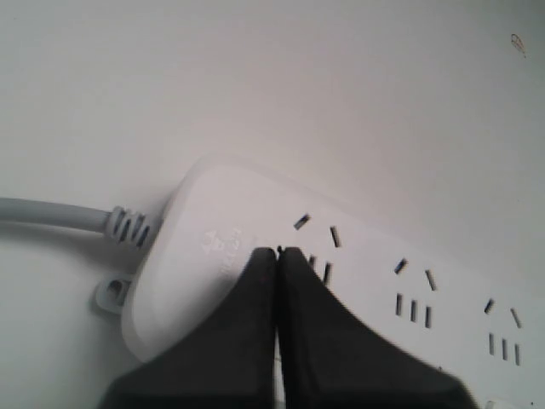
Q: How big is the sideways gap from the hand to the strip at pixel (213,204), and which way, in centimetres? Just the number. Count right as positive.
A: -2.1
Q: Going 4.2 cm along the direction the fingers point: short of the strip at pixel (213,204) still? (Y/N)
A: N.
